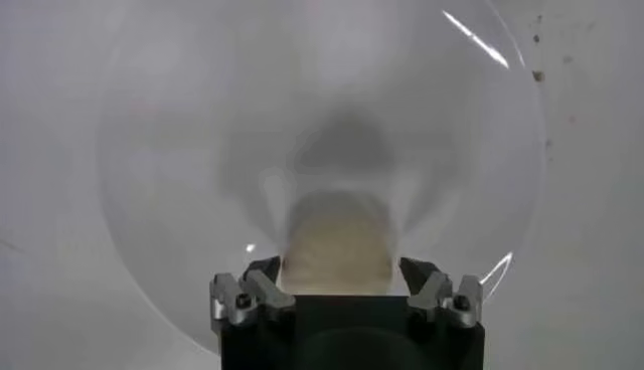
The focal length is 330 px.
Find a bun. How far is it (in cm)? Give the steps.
Pixel: (335, 246)
Edges: (287, 243), (394, 243)
Apparent size = 394 − 287 = 107 px
Physical size ≈ 8.5 cm
Depth = focal length × physical size / apparent size = 330 × 8.5 / 107 = 26.2 cm
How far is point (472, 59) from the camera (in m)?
0.248
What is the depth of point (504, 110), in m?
0.249
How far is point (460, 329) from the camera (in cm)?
14.4
